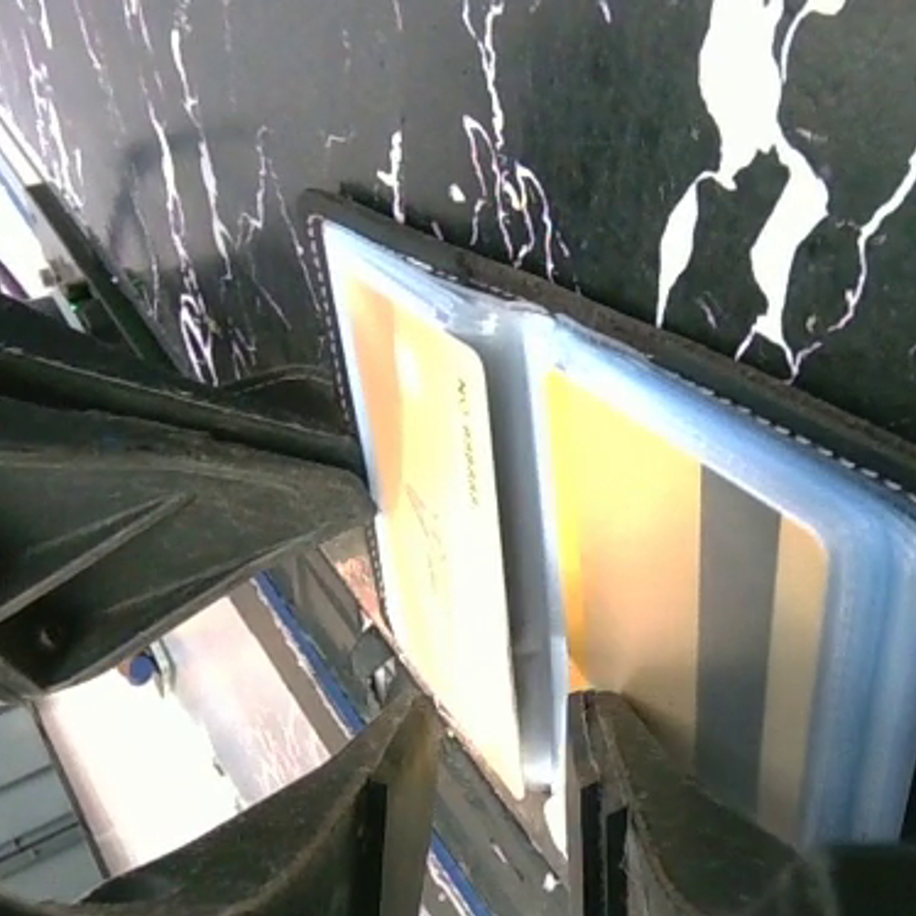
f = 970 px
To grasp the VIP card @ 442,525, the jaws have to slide left.
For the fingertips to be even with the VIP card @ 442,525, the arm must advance 3.4 centimetres.
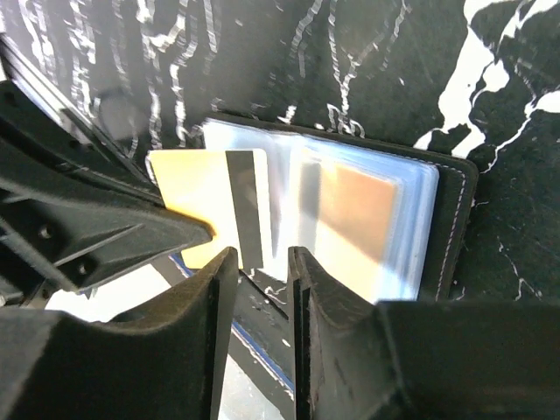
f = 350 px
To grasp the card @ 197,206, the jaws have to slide left.
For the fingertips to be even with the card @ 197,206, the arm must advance 3.3 centimetres.
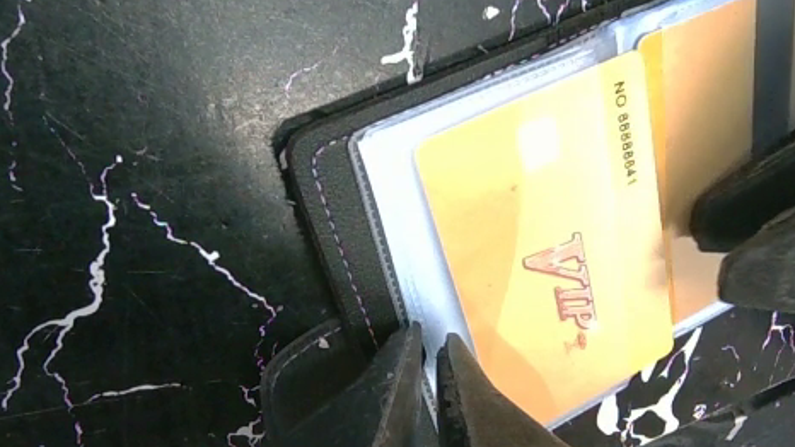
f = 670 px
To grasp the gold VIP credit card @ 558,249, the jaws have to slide right.
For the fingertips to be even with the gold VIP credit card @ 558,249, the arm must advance 2.2 centimetres.
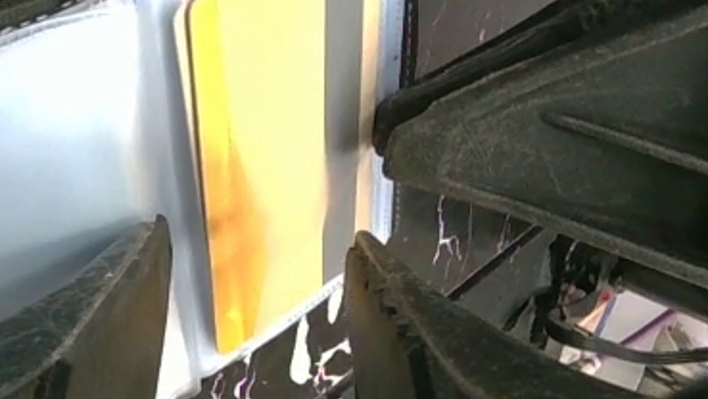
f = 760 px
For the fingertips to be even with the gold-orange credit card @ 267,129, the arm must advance 2.6 centimetres.
